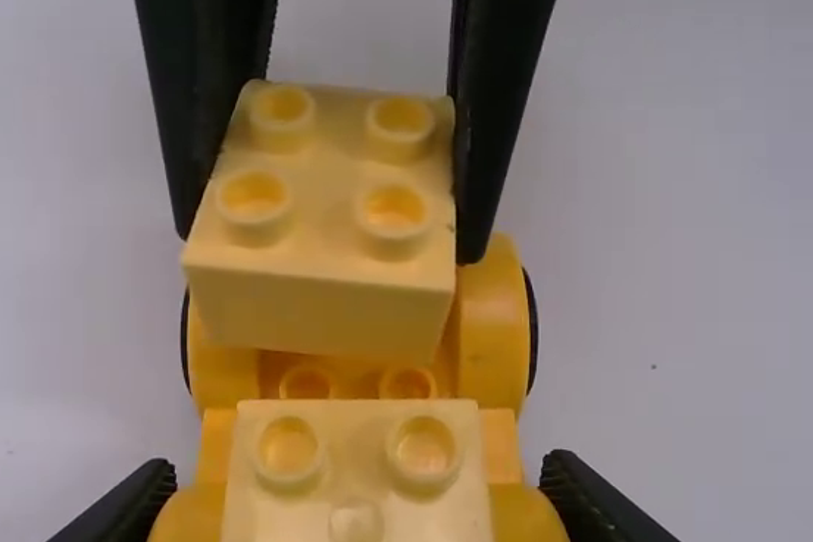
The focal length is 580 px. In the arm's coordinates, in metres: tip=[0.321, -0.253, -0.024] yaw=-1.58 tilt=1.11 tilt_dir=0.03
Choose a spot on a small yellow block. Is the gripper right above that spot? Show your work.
Small yellow block: at (357, 523)
Spot straight below the gripper: (357, 488)
Gap right in the picture: about 0.002 m
Gap up in the picture: about -0.013 m
Picture right, in the arm's axes = (cos(yaw), sin(yaw)) = (cos(-1.58), sin(-1.58)) = (-0.009, -1.000)
Picture up, in the arm's axes = (-sin(yaw), cos(yaw)) = (1.000, -0.009)
Move = gap right * picture right + gap up * picture up = 0.002 * (-0.009, -1.000) + (-0.013) * (1.000, -0.009) = (-0.013, -0.002) m
New position = tip + move = (0.321, -0.253) + (-0.013, -0.002) = (0.308, -0.255) m
Distance to move = sqrt((-0.013)^2 + (-0.002)^2) = 0.013 m
Lined up (within 0.02 m)? 0.013 < 0.02, so yes
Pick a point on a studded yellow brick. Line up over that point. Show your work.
Studded yellow brick: at (318, 253)
Spot straight below the gripper: (357, 488)
Gap right in the picture: about -0.001 m
Gap up in the picture: about 0.016 m
Picture right, in the arm's axes = (cos(yaw), sin(yaw)) = (cos(-1.58), sin(-1.58)) = (-0.009, -1.000)
Picture up, in the arm's axes = (-sin(yaw), cos(yaw)) = (1.000, -0.009)
Move = gap right * picture right + gap up * picture up = -0.001 * (-0.009, -1.000) + 0.016 * (1.000, -0.009) = (0.016, 0.001) m
New position = tip + move = (0.321, -0.253) + (0.016, 0.001) = (0.337, -0.252) m
Distance to move = sqrt(0.016^2 + 0.001^2) = 0.016 m
Lined up before the move (within 0.02 m)? 0.016 < 0.02, so yes
